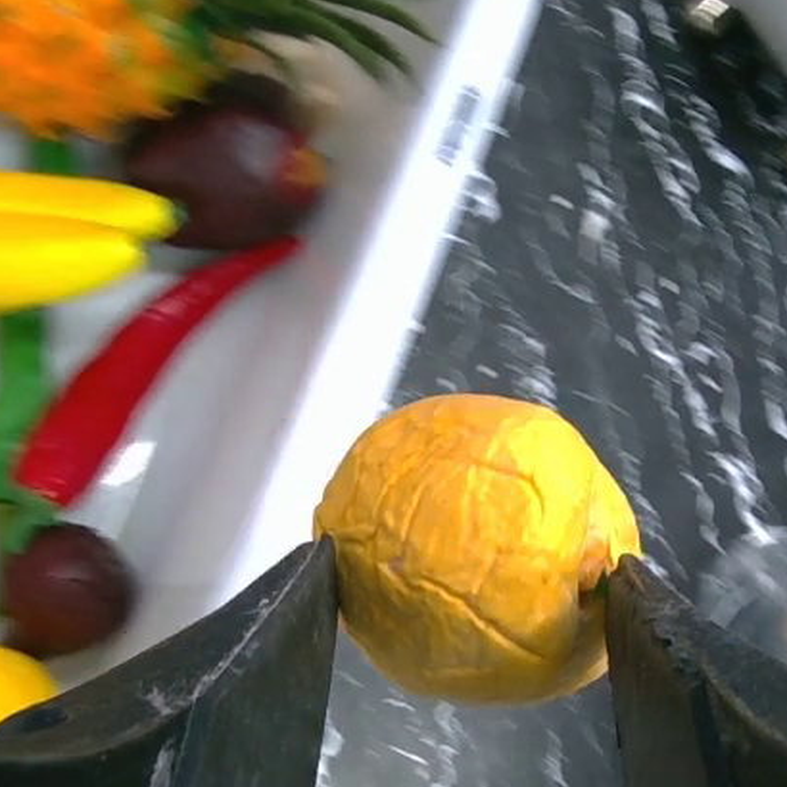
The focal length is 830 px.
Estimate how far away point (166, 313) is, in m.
0.356
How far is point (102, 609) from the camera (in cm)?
30.4
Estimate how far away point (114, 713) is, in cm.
7.3
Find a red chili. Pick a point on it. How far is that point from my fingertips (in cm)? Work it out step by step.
Where the fingertips would meet: pixel (469, 562), depth ≈ 14.9 cm
Red chili: pixel (79, 430), depth ≈ 32.0 cm
Ahead = object depth - fingertip depth = 32.0 - 14.9 = 17.1 cm
Right of the fingertips ≈ -15.3 cm
Down from the fingertips ≈ -2.9 cm
Total distance = sqrt(ahead^2 + right^2 + down^2) = sqrt(17.1^2 + (-15.3)^2 + (-2.9)^2) = 23.1 cm
